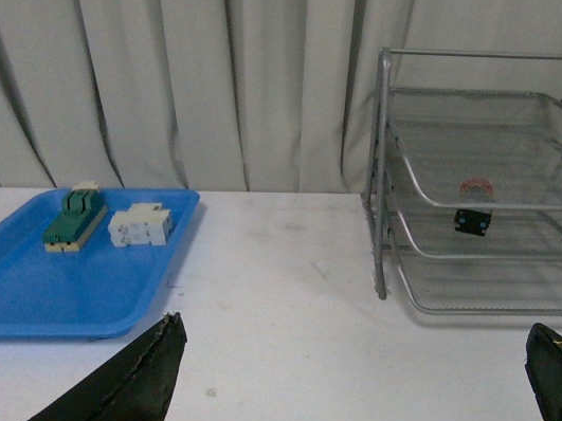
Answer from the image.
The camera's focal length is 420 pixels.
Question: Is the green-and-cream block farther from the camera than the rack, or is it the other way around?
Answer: the green-and-cream block

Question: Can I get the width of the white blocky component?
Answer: 85 mm

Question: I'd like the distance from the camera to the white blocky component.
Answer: 590 mm

